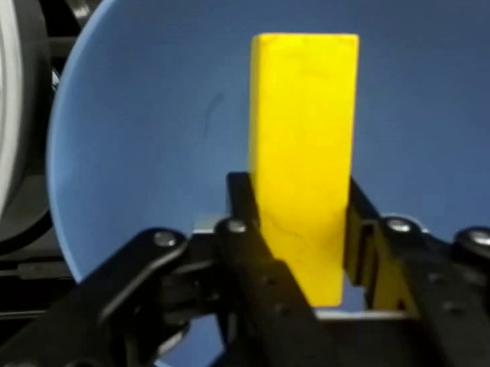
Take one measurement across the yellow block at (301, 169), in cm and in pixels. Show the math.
True size ≈ 3.0 cm
Opposite edges: (249, 168), (350, 171)
Apparent size = √((350 - 249)² + (171 - 168)²) = 101 px
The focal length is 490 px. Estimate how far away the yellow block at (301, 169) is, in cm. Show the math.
Distance = focal length · true size / apparent size = 490 · 3.0 / 101 = 14.6 cm
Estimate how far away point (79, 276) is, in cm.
16.7
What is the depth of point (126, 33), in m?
0.166
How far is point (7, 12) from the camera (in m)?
0.116
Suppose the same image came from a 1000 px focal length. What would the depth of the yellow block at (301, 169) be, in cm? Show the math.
Distance = focal length · true size / apparent size = 1000 · 3.0 / 101 = 29.7 cm
